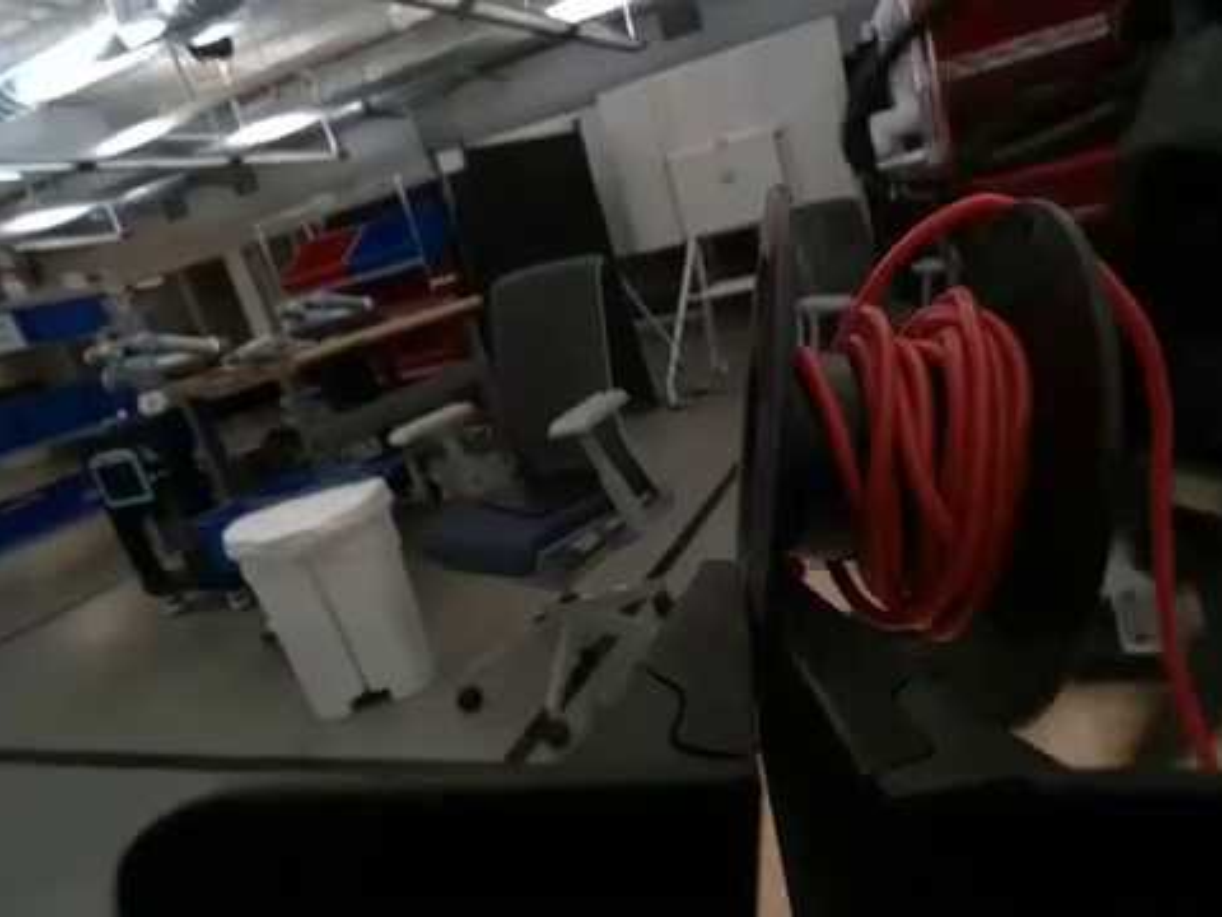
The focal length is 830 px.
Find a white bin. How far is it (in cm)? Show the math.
Location: (337, 592)
Edge pixels: (266, 622), (410, 578)
Size in the image = √((410 - 266)² + (622 - 578)²) = 151 px
Actual size ≈ 40.3 cm
Depth = focal length × actual size / size in the image = 830 × 40.3 / 151 = 221.5 cm
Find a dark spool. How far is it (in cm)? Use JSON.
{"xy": [943, 485], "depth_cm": 11.3}
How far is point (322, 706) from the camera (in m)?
2.42
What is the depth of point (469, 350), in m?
3.84
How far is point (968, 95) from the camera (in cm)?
160.0
